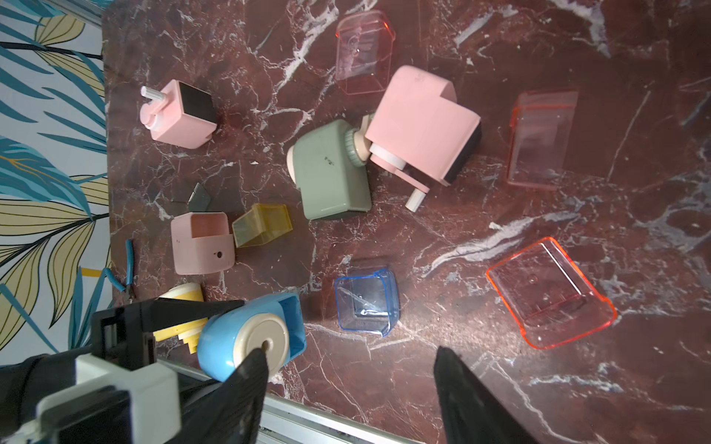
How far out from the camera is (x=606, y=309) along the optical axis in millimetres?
183

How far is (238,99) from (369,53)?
0.218 metres

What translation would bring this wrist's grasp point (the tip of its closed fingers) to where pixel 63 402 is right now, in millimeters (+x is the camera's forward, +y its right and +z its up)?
(19, -131, -27)

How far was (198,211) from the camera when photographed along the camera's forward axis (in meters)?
0.405

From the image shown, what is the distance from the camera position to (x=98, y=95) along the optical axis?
0.617m

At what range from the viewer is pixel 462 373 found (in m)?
0.078

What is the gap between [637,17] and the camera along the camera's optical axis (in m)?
0.175

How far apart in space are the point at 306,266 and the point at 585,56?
1.023 feet

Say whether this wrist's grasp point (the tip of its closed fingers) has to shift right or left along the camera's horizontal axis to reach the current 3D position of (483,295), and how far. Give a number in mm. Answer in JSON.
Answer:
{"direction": "right", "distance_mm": 118}

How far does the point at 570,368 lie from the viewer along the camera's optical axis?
194 millimetres

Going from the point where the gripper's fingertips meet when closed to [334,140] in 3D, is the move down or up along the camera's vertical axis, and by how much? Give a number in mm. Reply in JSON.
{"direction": "up", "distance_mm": 117}

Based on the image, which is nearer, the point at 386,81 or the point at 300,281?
the point at 386,81

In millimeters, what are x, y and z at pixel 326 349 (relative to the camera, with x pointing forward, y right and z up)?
(298, -27, -146)

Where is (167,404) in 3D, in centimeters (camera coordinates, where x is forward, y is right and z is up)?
(12.9, -9.4, -9.0)

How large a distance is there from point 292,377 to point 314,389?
0.034 meters

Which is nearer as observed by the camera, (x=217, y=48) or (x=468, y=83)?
(x=468, y=83)

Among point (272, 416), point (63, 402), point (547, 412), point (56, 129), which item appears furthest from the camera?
point (56, 129)

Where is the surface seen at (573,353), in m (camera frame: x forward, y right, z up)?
(0.193, 0.174, -0.098)

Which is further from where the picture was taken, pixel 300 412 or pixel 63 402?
pixel 300 412

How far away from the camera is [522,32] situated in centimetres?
20.6

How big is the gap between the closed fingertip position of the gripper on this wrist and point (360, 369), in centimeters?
21.1

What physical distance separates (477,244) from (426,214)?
0.051 metres

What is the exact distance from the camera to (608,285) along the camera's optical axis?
18.3cm

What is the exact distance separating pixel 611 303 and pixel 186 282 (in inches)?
21.00

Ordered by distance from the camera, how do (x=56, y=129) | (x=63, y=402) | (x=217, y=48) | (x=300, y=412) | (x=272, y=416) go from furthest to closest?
(x=56, y=129) > (x=217, y=48) > (x=272, y=416) > (x=300, y=412) > (x=63, y=402)

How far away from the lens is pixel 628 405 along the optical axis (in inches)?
7.04

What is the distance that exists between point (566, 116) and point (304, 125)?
0.250 meters
